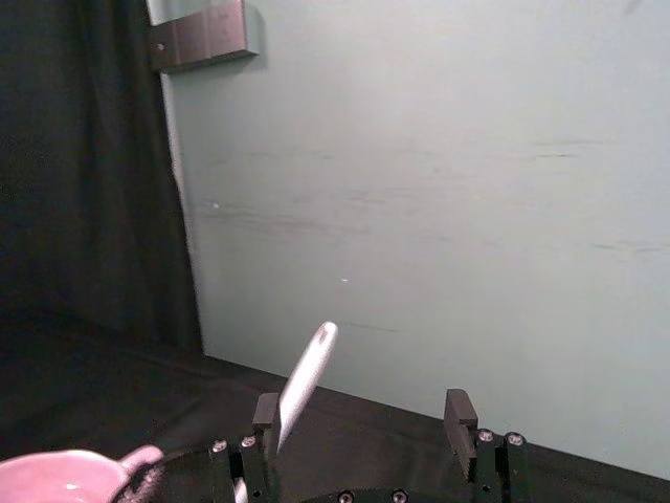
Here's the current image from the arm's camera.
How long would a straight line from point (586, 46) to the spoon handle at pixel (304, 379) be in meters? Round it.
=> 0.59 metres
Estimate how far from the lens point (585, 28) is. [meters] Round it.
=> 0.55 metres
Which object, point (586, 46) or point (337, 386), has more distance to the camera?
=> Point (337, 386)
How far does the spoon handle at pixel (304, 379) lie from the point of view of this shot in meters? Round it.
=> 0.23 metres
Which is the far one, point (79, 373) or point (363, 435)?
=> Point (79, 373)
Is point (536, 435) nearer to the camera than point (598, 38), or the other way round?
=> Point (598, 38)
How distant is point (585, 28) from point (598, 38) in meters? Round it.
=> 0.02 metres
